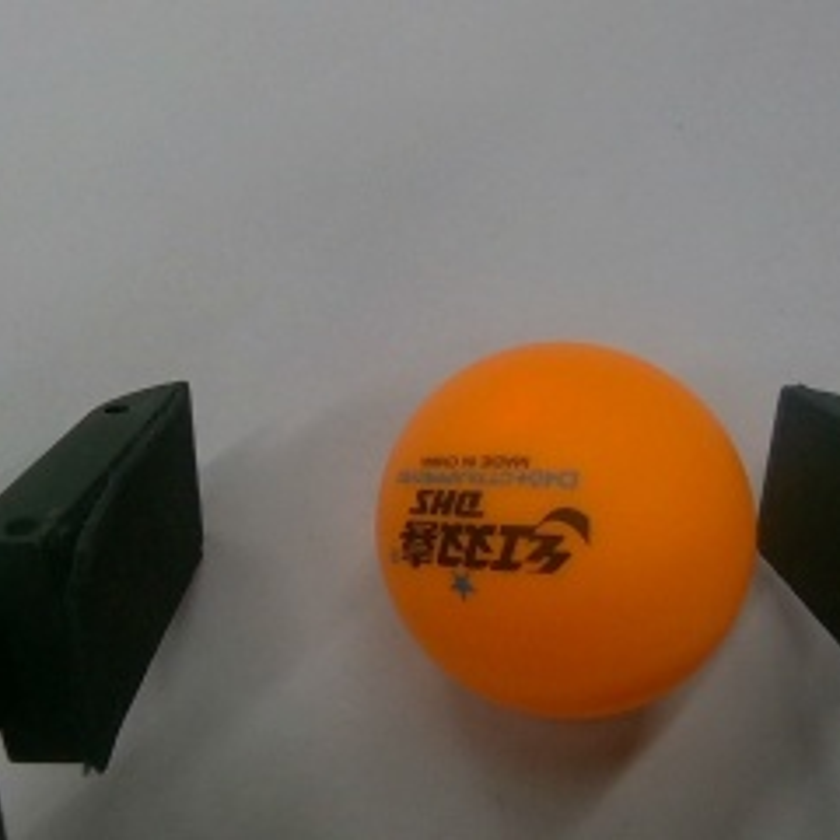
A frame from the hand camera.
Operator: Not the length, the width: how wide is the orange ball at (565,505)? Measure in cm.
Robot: Approximately 3.6 cm.
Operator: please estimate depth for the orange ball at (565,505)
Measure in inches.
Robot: Somewhere near 2.6 in.
